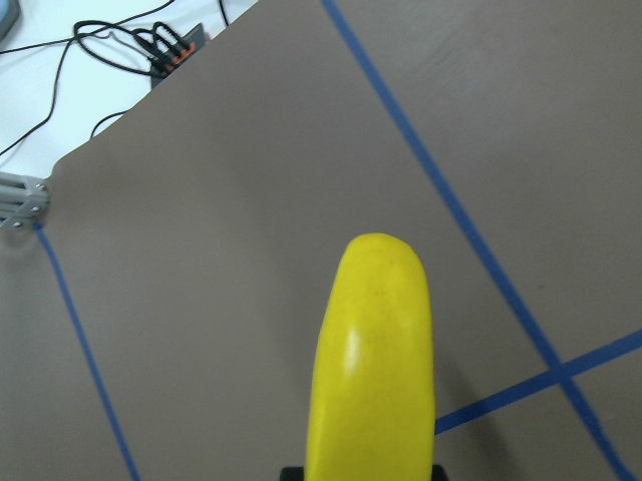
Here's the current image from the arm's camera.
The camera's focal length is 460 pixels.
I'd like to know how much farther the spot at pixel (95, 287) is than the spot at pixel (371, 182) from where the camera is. 153 mm
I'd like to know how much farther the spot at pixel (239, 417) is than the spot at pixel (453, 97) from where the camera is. 77 mm
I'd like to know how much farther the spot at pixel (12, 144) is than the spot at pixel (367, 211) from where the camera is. 355 mm
